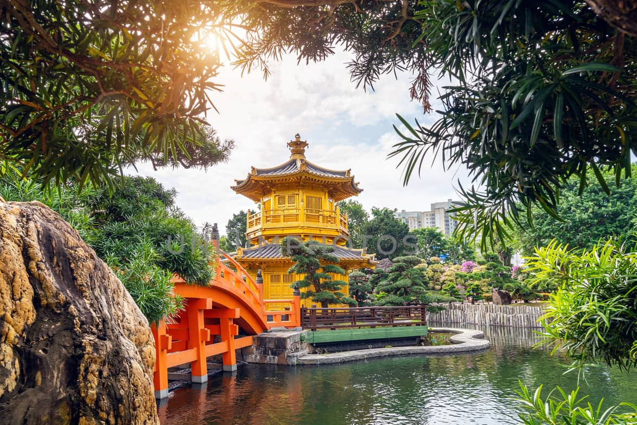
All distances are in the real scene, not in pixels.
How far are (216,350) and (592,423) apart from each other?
980cm

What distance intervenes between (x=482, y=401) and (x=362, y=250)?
9313 mm

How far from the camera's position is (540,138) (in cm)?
140

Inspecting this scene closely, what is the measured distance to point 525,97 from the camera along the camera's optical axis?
128cm

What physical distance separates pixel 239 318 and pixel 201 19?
10946mm

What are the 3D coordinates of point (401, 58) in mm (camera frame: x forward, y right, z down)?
(4309, 816, -1530)

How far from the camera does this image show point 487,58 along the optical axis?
55.7 inches

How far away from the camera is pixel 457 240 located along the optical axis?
6.41 feet

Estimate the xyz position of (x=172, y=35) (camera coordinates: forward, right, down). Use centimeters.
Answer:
(120, -43, -51)

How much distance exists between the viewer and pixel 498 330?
2062cm

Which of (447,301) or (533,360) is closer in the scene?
(533,360)

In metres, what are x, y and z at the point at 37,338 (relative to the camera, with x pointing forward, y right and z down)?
(1.72, -1.27, 0.57)

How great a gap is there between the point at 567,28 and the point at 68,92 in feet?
5.42

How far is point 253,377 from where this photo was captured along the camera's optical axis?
10.2m

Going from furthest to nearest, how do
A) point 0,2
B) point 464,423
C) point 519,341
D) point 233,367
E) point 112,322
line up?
point 519,341
point 233,367
point 464,423
point 112,322
point 0,2

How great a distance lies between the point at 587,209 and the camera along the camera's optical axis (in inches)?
838

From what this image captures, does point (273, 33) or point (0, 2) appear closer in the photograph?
point (0, 2)

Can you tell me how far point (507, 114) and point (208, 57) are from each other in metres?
0.93

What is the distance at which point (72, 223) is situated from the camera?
511cm

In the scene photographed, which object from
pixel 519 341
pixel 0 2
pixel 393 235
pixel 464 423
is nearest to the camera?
pixel 0 2

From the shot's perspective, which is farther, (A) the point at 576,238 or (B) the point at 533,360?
(A) the point at 576,238

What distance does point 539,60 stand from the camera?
1.26 m

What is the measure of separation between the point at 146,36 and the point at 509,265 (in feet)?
94.8
